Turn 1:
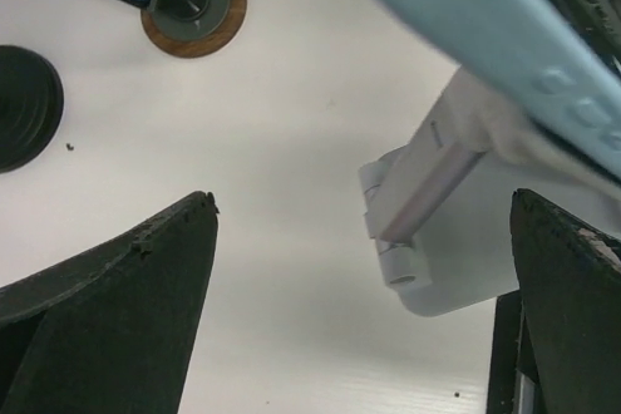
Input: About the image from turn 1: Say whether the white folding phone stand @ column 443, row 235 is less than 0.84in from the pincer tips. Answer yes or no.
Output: No
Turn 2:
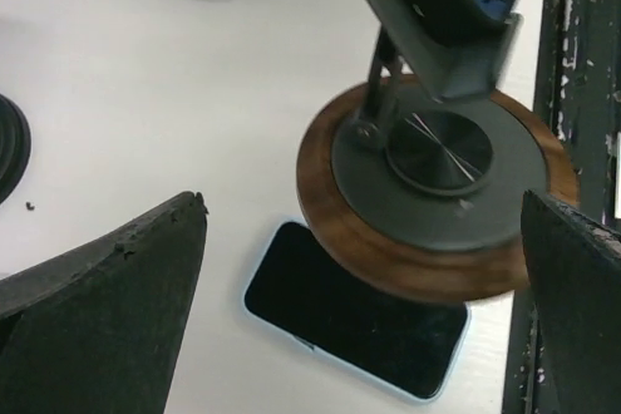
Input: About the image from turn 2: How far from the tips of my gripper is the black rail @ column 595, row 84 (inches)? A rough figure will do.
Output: 14in
